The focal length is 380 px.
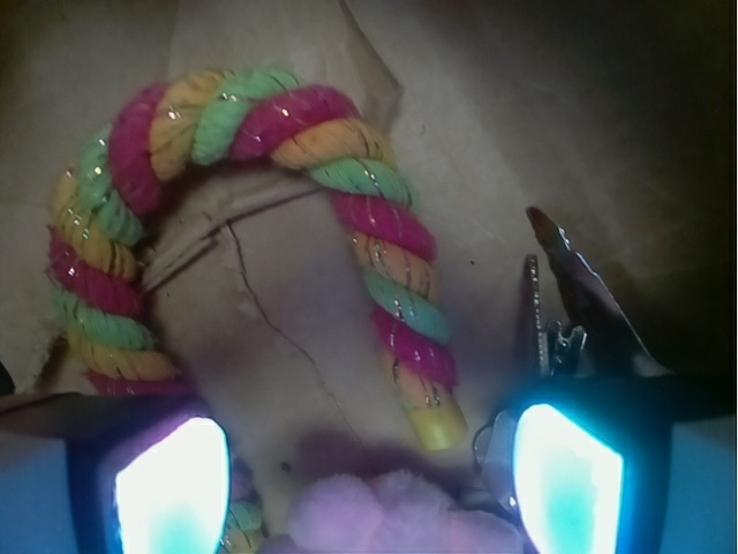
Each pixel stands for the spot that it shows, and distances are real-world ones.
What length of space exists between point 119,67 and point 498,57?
0.086 m

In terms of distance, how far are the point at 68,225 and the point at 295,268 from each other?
0.047m

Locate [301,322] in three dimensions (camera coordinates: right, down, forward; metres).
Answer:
(-0.012, 0.010, 0.094)

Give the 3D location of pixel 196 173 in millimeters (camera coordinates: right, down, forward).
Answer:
(-36, -25, 87)

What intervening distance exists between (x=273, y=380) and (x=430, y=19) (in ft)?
0.299

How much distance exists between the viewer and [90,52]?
0.084 meters

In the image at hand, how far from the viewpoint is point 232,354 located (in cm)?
9.6

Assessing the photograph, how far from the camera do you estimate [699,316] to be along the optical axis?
3.42 inches

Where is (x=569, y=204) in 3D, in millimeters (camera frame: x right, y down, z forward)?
(49, -18, 84)

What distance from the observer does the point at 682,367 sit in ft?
0.294

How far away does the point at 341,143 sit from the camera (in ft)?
0.233

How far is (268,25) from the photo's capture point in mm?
81

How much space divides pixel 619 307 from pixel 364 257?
0.062m

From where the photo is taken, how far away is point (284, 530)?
10.5 cm

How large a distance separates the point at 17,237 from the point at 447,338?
4.43 inches

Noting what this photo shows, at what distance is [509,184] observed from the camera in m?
0.084

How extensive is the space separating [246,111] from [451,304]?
0.060m

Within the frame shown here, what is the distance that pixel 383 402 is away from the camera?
96mm
